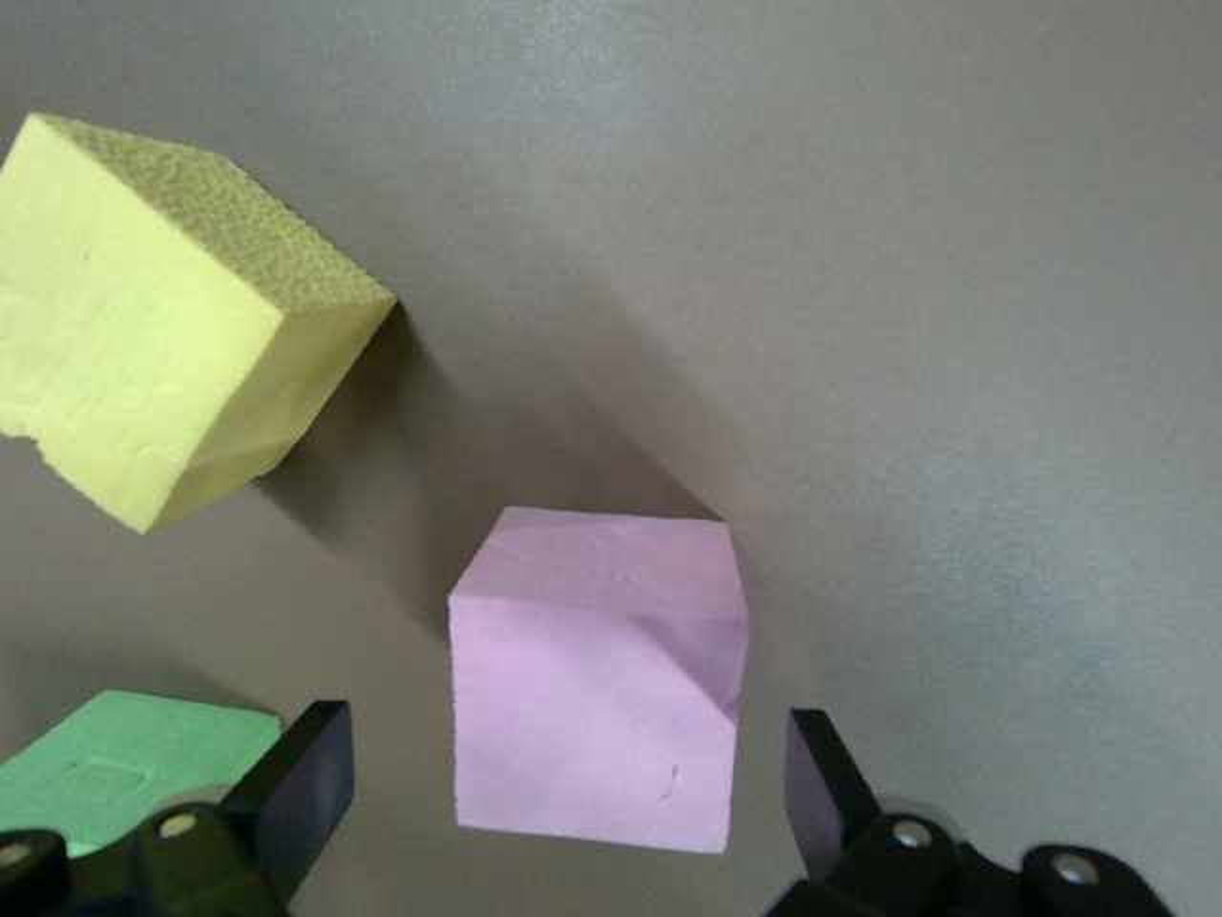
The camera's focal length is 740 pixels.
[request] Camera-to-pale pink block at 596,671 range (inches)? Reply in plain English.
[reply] The depth is 6.2 in.
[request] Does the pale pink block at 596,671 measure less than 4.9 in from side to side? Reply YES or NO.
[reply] YES
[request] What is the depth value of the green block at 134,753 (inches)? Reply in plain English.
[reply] Somewhere near 8.5 in.
